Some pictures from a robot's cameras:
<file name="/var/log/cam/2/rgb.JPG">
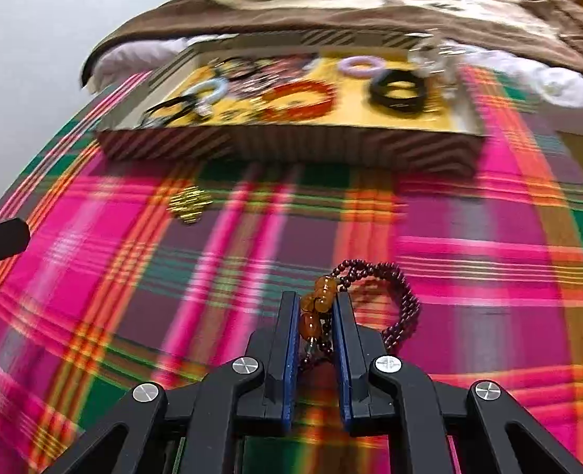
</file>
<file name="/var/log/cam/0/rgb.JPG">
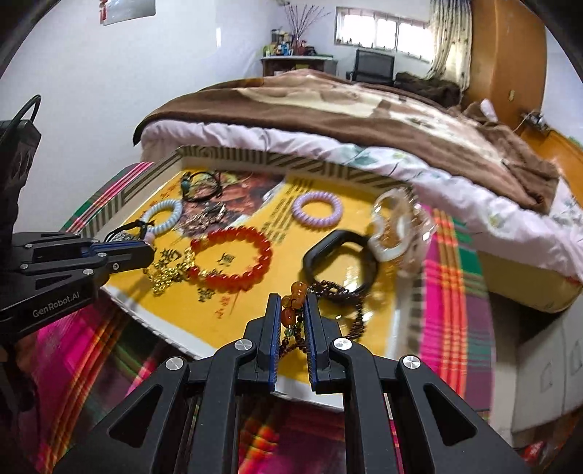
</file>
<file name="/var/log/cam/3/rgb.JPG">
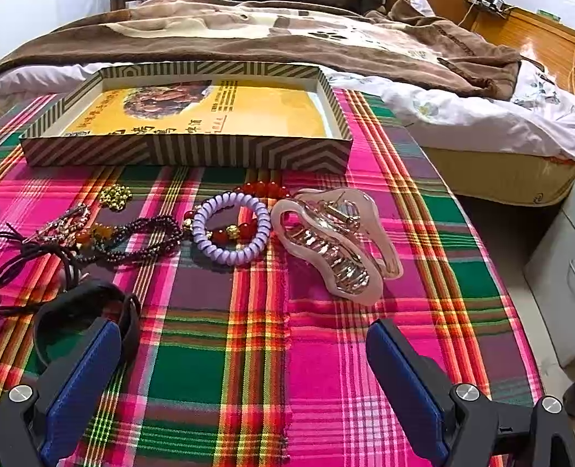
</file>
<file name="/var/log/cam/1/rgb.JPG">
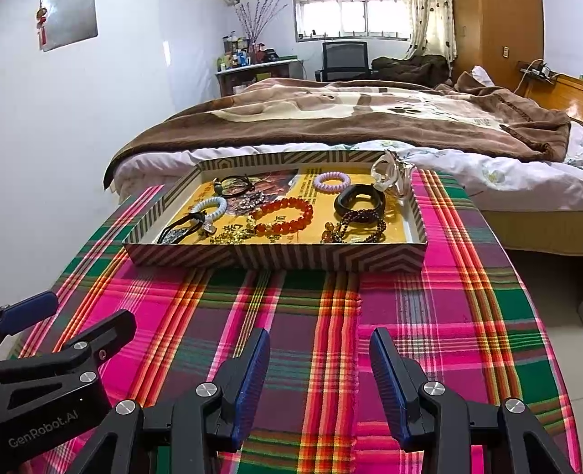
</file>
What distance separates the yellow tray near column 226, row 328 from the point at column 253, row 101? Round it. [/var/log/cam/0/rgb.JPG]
31 inches.

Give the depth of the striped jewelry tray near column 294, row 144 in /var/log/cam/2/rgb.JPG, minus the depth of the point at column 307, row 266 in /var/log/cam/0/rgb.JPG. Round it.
2 inches.

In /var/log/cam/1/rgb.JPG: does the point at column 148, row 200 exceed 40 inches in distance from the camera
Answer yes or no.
No.

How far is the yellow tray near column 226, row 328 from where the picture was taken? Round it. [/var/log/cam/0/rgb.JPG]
6 inches.

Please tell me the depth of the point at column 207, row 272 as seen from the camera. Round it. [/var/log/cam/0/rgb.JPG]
7 inches.

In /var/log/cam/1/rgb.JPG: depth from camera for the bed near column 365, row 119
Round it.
34 inches.

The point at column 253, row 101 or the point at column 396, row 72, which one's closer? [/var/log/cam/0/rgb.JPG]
The point at column 253, row 101.

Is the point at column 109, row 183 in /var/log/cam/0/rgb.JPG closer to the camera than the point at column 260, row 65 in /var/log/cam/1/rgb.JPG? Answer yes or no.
Yes.

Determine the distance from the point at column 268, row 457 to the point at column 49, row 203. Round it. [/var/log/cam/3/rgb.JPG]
10 inches.

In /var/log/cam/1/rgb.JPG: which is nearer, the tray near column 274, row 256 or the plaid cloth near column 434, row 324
The plaid cloth.

